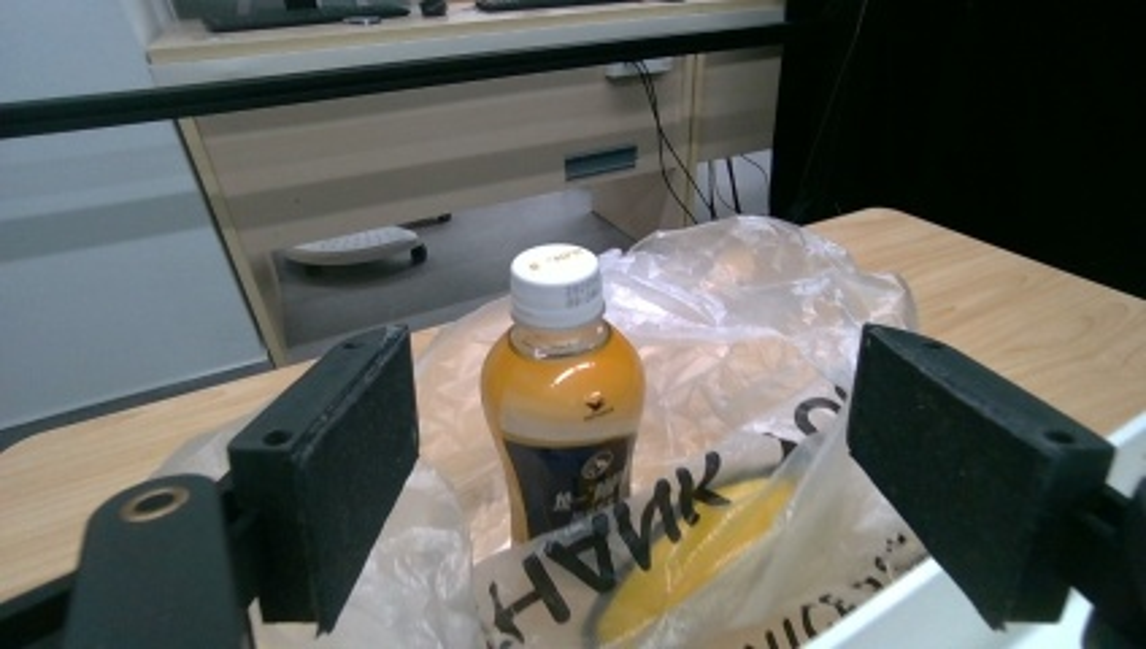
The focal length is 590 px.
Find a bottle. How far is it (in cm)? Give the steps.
Location: (560, 393)
Edge pixels: (482, 405), (642, 369)
Size in the image = √((642 - 482)² + (405 - 369)²) = 164 px
Actual size ≈ 5.7 cm
Depth = focal length · actual size / size in the image = 590 · 5.7 / 164 = 20.5 cm
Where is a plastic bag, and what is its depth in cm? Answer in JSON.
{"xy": [758, 336], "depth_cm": 27.1}
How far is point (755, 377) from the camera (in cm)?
25.8
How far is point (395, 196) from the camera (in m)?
1.362
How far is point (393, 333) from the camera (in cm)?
9.4
